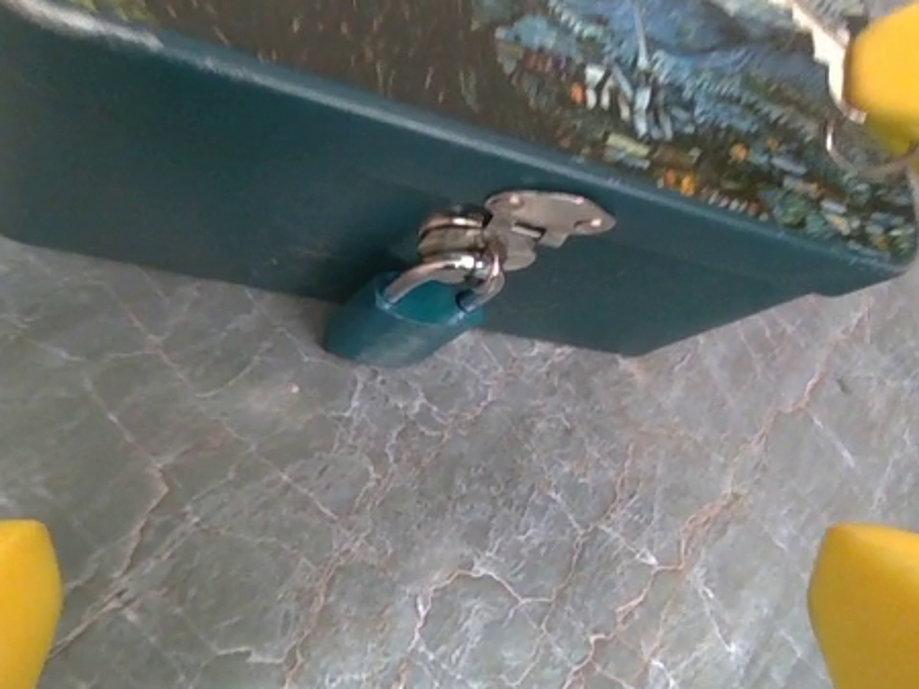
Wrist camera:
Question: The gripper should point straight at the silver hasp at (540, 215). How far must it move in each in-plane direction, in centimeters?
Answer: 1.7cm to the right and 2.4cm up

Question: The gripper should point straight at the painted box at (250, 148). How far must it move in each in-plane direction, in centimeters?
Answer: 2.6cm to the left and 3.8cm up

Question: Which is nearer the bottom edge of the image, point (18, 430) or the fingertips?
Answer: the fingertips

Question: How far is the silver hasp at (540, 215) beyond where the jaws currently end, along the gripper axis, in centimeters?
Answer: 4.9cm

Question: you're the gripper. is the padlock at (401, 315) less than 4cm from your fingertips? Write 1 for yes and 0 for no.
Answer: 0

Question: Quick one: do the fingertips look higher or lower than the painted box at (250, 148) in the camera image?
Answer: lower

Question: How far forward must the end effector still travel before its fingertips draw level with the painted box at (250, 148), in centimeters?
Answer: 3.9cm

